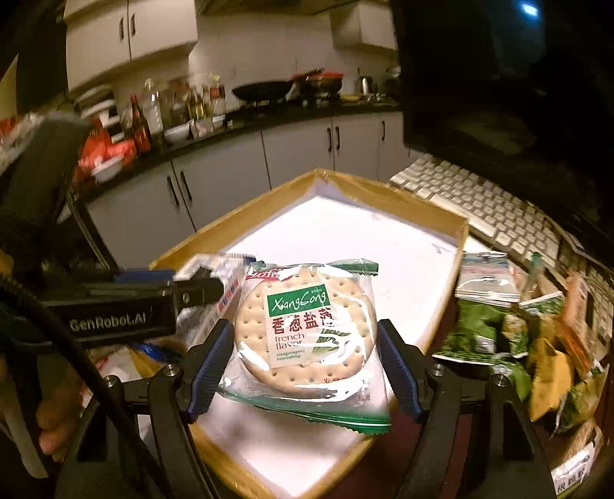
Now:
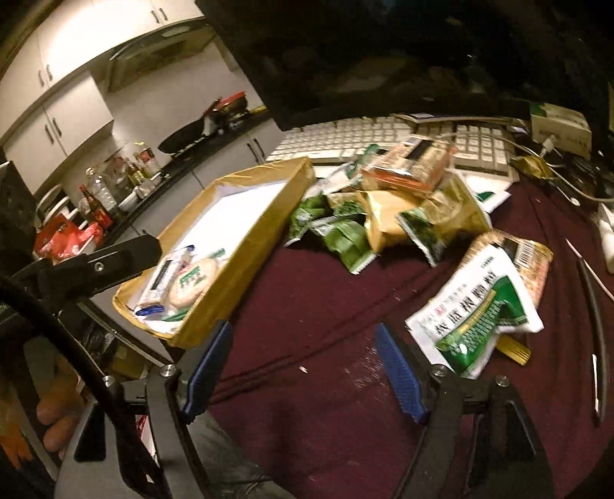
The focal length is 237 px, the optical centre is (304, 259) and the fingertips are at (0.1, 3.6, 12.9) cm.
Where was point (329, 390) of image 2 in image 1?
out of view
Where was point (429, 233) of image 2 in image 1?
[570, 416]
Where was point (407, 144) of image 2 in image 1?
[578, 288]
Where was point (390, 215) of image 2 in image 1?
[560, 389]
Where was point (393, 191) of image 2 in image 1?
[567, 356]
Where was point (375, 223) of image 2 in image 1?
[549, 394]
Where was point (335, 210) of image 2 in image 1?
[511, 343]
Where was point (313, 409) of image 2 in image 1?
out of view
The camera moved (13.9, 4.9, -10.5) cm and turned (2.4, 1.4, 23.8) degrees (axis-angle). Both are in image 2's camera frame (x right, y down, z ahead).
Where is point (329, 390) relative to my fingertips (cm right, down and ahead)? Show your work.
Same point in image 1: out of view, so can't triangulate
Estimated depth ≈ 13.1 cm
Right of the camera ≈ 1.5 cm
Down from the camera ≈ 8.1 cm
Offset = (right, down, depth) - fingertips = (1.5, 8.1, 13.1) - (0.1, 3.6, 12.9) = (1.4, 4.5, 0.2) cm
Between the fingers? no
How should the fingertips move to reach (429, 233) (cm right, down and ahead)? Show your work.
Same point in image 1: (570, 416)
Lens distortion: too large to triangulate
Estimated depth ≈ 15.7 cm
Right of the camera ≈ 9.2 cm
Down from the camera ≈ -1.9 cm
Offset = (right, down, depth) - fingertips = (9.2, -1.9, 15.7) - (0.1, 3.6, 12.9) = (9.1, -5.5, 2.8) cm
Between the fingers? no
